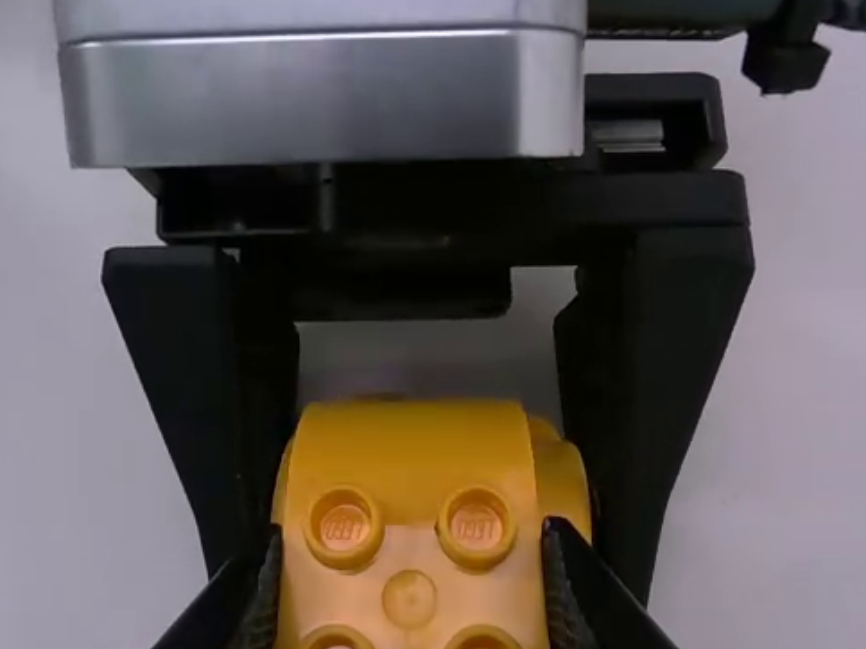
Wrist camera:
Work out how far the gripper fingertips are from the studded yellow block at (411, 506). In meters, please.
0.009m.

